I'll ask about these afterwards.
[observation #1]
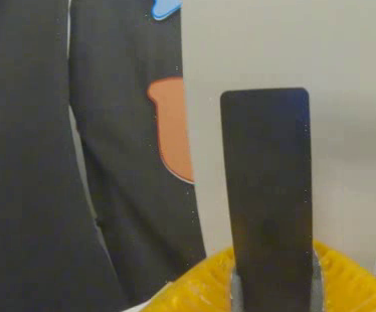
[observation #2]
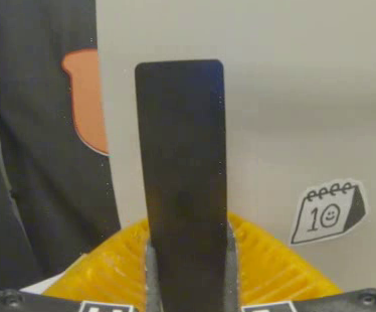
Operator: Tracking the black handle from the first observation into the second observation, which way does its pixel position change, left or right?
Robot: left
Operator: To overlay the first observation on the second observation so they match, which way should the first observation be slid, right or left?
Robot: left
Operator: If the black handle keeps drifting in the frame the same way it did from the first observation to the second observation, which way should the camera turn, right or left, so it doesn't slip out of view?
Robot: left
